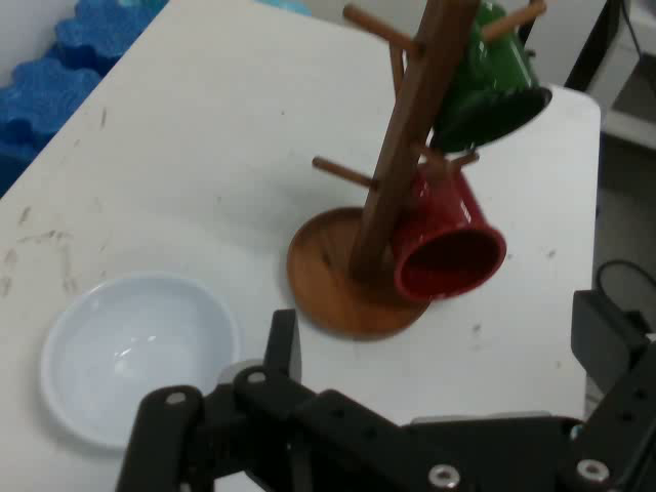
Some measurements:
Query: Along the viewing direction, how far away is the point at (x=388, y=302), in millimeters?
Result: 580 mm.
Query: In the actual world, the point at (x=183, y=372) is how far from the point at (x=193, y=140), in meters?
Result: 0.279 m.
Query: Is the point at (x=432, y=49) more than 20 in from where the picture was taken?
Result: No.
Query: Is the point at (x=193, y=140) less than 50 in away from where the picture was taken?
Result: Yes.
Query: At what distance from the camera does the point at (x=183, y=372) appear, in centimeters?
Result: 51.8 cm.
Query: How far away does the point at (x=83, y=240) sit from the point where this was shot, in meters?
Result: 0.594 m.
